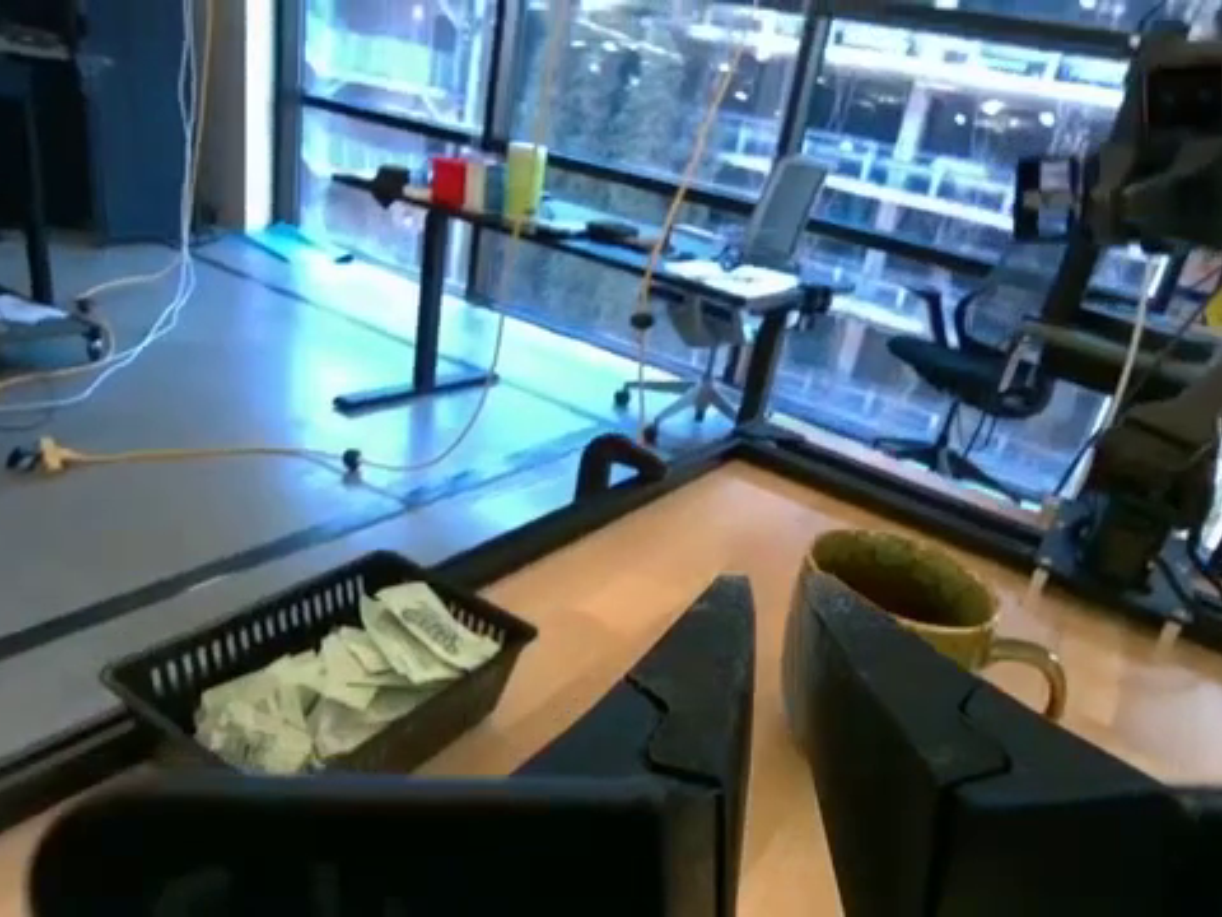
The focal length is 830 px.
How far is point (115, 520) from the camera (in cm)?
201.5
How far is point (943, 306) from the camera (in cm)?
331.1
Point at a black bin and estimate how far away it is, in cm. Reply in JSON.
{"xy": [159, 678], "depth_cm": 35.4}
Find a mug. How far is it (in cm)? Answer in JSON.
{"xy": [907, 576], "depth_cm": 46.9}
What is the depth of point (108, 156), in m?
3.688
